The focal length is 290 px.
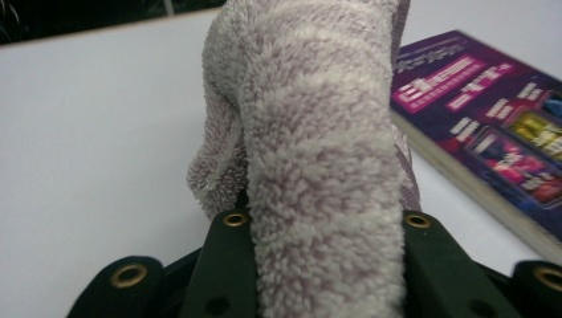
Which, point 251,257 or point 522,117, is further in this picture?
point 522,117

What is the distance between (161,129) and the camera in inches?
8.37

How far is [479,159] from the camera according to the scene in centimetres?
19.6

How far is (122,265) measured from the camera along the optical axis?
6.6 centimetres

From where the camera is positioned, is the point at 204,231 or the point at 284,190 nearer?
the point at 284,190

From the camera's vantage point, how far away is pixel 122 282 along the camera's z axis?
2.41 inches

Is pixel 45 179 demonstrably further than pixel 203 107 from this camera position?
No

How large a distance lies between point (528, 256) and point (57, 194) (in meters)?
0.28

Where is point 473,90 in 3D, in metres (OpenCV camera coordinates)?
(0.169, -0.060, 0.251)

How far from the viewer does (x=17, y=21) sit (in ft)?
3.93

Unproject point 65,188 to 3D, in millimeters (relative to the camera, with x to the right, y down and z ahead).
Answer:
(-133, 18, 175)

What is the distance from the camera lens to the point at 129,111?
0.22 m

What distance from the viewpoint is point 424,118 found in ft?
0.72

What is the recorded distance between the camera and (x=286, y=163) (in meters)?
0.06

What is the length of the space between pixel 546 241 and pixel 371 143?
17.0 centimetres

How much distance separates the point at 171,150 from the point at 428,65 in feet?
0.80

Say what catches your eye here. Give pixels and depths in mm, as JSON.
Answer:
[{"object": "towel", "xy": [318, 153], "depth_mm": 59}]

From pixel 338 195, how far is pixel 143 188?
6.10 inches
